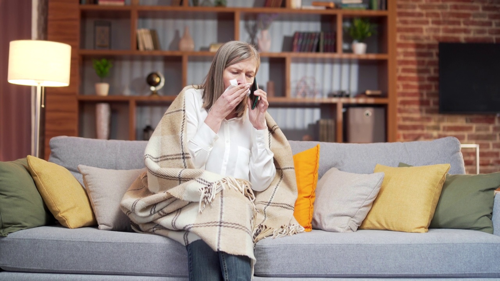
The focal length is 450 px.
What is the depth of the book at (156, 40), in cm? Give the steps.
Opposite edges: (153, 29), (157, 50)
Physical size ~ 19.9 cm
Size in the image = sqrt((157 - 153)**2 + (50 - 29)**2) = 21 px
Distance = focal length * physical size / size in the image = 450 * 19.9 / 21 = 426.4 cm
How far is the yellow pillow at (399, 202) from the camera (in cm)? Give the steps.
Opposite edges: (359, 228), (449, 164)
Physical size ~ 46.7 cm
Size in the image = sqrt((449 - 359)**2 + (228 - 164)**2) = 110 px
Distance = focal length * physical size / size in the image = 450 * 46.7 / 110 = 191.0 cm
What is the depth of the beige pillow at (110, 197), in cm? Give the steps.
Opposite edges: (78, 169), (144, 169)
Physical size ~ 28.7 cm
Size in the image = 144 - 78 = 66 px
Distance = focal length * physical size / size in the image = 450 * 28.7 / 66 = 195.7 cm
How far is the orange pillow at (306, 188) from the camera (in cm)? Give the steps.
Opposite edges: (307, 149), (307, 231)
Physical size ~ 37.7 cm
Size in the image = 231 - 149 = 82 px
Distance = focal length * physical size / size in the image = 450 * 37.7 / 82 = 206.9 cm
